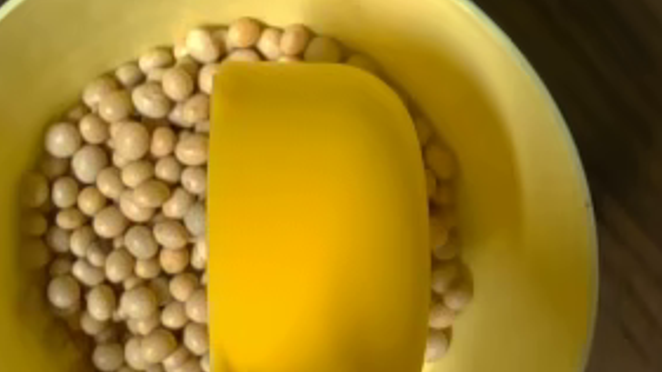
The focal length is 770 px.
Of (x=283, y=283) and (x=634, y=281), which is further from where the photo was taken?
(x=634, y=281)

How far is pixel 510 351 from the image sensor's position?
146 mm

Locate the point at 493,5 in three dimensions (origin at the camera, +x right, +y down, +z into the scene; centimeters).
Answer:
(4.0, -4.5, 20.9)

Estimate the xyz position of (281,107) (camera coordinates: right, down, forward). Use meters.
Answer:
(-0.008, -0.011, 0.114)

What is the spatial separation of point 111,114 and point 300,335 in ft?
0.240

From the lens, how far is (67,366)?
0.518 feet

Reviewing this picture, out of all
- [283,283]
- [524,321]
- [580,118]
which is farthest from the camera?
[580,118]

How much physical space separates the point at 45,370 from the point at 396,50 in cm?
9.6

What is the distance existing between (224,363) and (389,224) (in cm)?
3.1

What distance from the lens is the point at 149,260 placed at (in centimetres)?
15.6

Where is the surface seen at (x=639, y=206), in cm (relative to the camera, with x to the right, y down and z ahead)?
(7.9, 0.6, 21.5)

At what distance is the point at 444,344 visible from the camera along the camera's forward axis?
165 millimetres

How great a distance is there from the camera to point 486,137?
0.469 feet

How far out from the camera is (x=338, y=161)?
11.1 centimetres

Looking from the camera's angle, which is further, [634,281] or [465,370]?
[634,281]

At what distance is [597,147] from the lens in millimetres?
213

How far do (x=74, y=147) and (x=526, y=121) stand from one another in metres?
0.087

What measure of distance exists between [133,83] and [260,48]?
0.027 meters

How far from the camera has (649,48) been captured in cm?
21.2

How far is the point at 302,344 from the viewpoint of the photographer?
0.335 feet

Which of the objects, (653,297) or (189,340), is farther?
(653,297)

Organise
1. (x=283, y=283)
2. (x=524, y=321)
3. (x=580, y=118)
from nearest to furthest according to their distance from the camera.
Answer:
(x=283, y=283) < (x=524, y=321) < (x=580, y=118)

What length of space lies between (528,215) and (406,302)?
3.9cm
